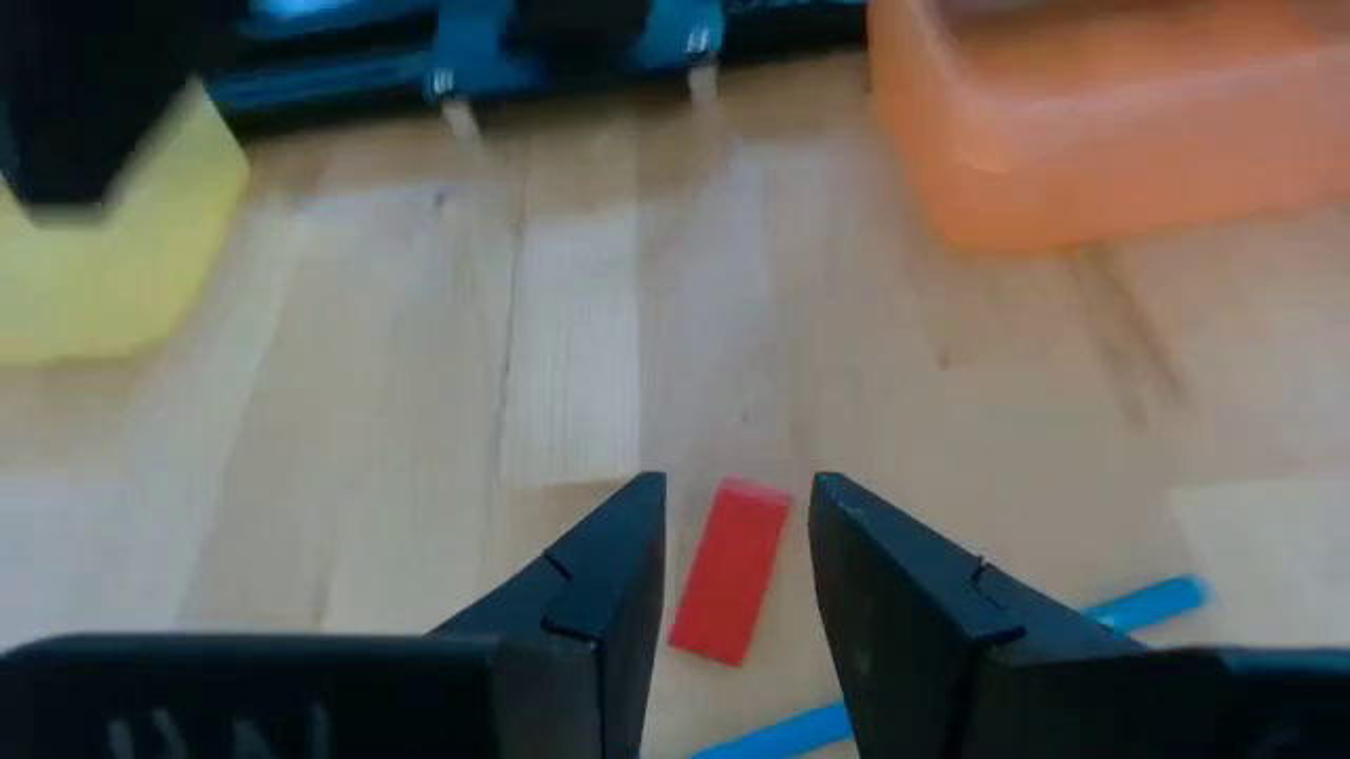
> Is the red eraser located at (x=733, y=559)'s width under 3 centimeters? Reply YES or NO.
YES.
> I'd like the distance from the camera to the blue stick located at (x=1161, y=601). Use a full sentence.
The camera sees the blue stick located at (x=1161, y=601) at a depth of 16.7 centimeters.
> How far does the red eraser located at (x=733, y=559) extend at its longest? Use a full sentence.
The true length of the red eraser located at (x=733, y=559), not its pixel size, is 4.8 centimeters.
> depth from camera for the red eraser located at (x=733, y=559)
Use a full sentence.
Relative to the camera, the red eraser located at (x=733, y=559) sits at a depth of 18.7 centimeters.
